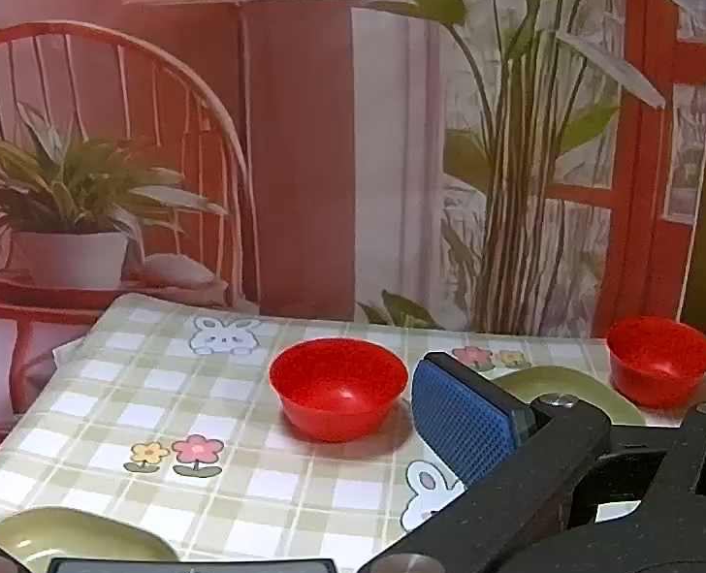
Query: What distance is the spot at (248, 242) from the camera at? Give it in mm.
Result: 786
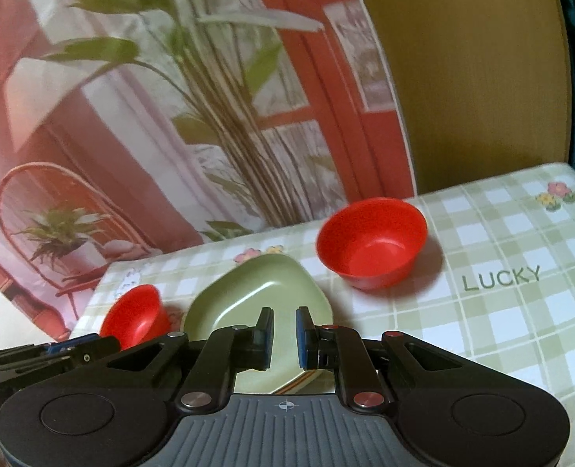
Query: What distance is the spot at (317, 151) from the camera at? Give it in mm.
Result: 398
